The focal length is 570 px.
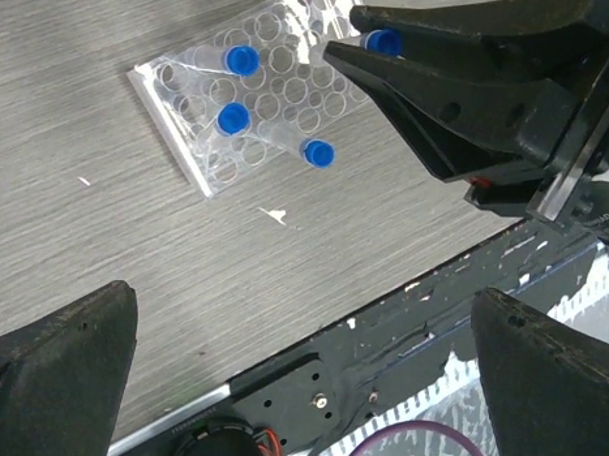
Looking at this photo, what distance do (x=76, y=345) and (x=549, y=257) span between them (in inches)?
18.86

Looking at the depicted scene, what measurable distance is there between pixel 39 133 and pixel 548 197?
25.4 cm

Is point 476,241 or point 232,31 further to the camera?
point 476,241

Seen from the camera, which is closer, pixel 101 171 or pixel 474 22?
pixel 474 22

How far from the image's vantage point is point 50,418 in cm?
10.1

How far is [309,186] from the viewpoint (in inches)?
14.95

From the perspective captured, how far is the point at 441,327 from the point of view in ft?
1.554

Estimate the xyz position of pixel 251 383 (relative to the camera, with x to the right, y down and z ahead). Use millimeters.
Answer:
(-39, 112, 407)

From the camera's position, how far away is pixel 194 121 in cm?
32.1

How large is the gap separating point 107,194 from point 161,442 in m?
0.176

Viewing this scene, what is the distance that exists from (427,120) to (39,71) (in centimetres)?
19.9

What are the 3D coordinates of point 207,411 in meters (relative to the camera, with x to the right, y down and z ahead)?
(-0.067, 0.127, 0.393)

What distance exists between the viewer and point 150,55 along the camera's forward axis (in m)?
0.311

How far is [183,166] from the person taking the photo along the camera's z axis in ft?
1.085

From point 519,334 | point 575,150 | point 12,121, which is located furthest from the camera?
point 12,121

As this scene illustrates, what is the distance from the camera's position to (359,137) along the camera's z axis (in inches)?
15.14

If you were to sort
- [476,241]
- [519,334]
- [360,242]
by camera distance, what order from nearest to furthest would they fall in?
1. [519,334]
2. [360,242]
3. [476,241]

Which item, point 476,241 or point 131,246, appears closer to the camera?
point 131,246

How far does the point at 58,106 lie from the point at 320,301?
217 millimetres

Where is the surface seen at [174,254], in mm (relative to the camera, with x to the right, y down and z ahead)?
(-81, 17, 352)

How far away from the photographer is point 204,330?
1.241 feet

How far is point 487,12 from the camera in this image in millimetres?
200

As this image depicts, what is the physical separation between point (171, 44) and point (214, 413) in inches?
9.66
